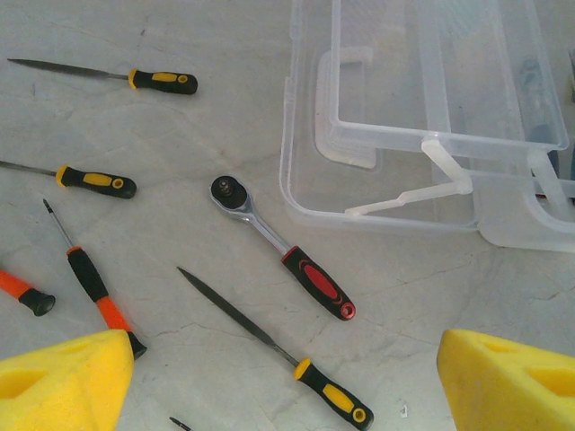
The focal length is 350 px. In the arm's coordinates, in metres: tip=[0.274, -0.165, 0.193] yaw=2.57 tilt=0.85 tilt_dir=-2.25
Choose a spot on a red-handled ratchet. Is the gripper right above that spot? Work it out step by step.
Red-handled ratchet: at (283, 249)
Where the gripper would land: (256, 356)
Offset right in the picture ≈ 0.019 m
Offset up in the picture ≈ 0.079 m
Picture right, in the arm's axes = (cos(yaw), sin(yaw)) = (cos(2.57), sin(2.57)) = (-0.841, 0.541)
Picture up, in the arm's axes = (-sin(yaw), cos(yaw)) = (-0.541, -0.841)
Move = offset right × picture right + offset up × picture up = 0.019 × (-0.841, 0.541) + 0.079 × (-0.541, -0.841) = (-0.059, -0.056) m
Target = tip + move = (0.274, -0.165) + (-0.059, -0.056) = (0.215, -0.221) m
Distance to move = √((-0.059)² + (-0.056)²) = 0.081 m
Lined up (within 0.02 m)? 0.081 ≥ 0.02, so no
